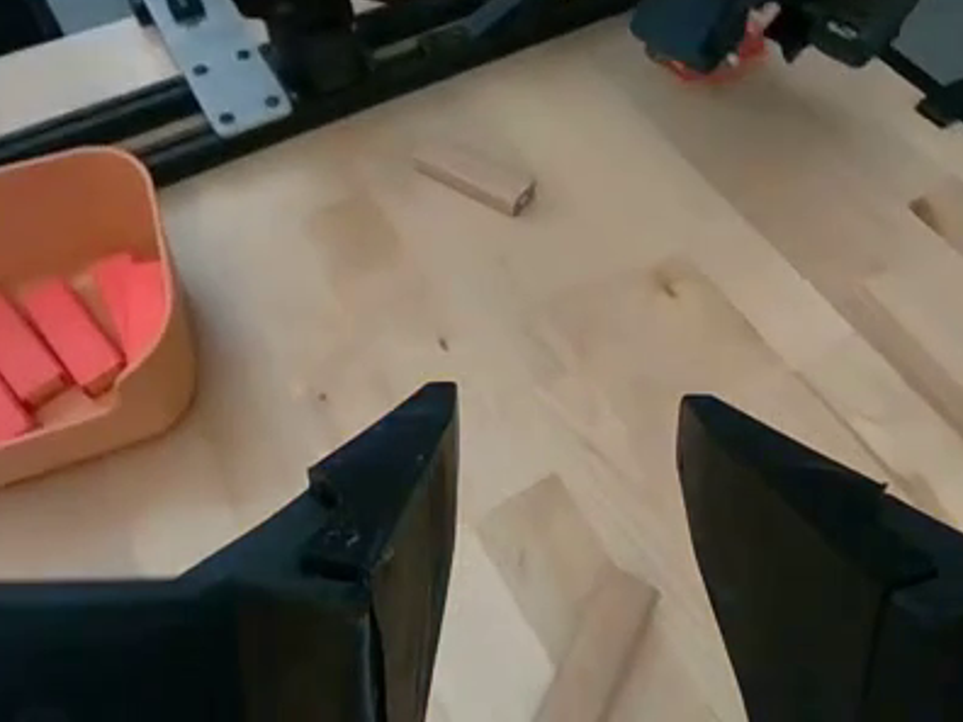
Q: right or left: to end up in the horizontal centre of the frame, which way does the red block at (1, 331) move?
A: right
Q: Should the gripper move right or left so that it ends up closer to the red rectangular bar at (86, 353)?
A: left
